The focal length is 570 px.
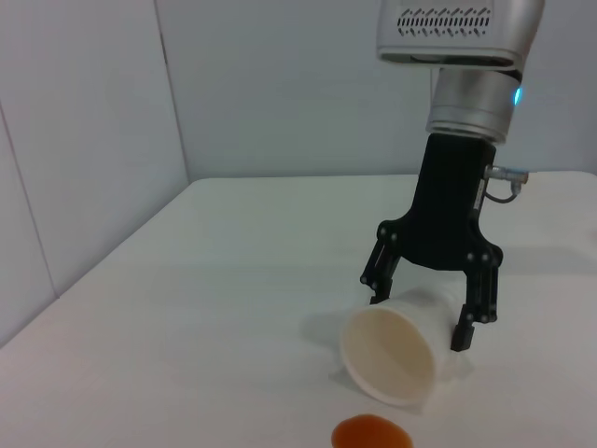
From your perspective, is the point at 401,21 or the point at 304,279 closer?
the point at 401,21

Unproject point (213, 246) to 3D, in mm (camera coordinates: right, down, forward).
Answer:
(-94, 25, 677)

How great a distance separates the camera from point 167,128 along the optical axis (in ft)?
2.83

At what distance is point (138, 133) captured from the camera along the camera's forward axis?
77.4 centimetres

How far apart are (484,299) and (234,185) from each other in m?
0.56

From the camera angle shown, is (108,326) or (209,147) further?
(209,147)

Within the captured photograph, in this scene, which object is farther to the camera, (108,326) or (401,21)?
(108,326)

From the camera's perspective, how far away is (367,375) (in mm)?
425

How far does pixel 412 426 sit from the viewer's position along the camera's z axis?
0.39m

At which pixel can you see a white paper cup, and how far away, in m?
(397, 349), 0.409 m

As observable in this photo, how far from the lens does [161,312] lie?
0.55 meters

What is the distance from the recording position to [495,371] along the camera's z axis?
432 mm

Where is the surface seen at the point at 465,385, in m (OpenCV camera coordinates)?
(0.126, 0.116, 0.420)

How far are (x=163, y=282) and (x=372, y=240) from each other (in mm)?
241

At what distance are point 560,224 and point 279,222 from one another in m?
0.33

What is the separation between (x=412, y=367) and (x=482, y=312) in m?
0.06

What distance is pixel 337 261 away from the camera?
0.62 m

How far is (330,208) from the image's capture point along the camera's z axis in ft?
2.51
